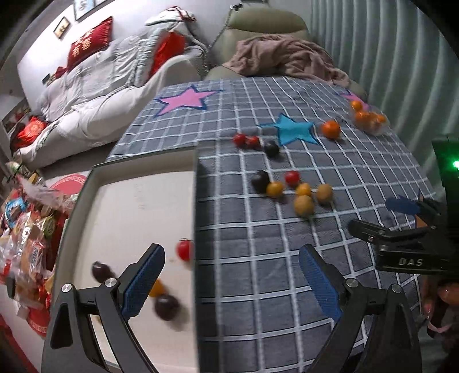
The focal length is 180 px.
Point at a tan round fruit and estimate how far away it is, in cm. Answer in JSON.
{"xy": [303, 203], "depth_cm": 19.6}
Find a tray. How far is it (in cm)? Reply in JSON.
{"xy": [134, 202], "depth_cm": 23.3}
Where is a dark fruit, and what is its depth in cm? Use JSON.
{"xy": [166, 305], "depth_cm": 13.4}
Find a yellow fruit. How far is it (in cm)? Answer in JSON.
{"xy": [303, 189], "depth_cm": 21.2}
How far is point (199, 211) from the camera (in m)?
0.222
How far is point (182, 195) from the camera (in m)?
0.237
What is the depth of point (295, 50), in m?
0.688
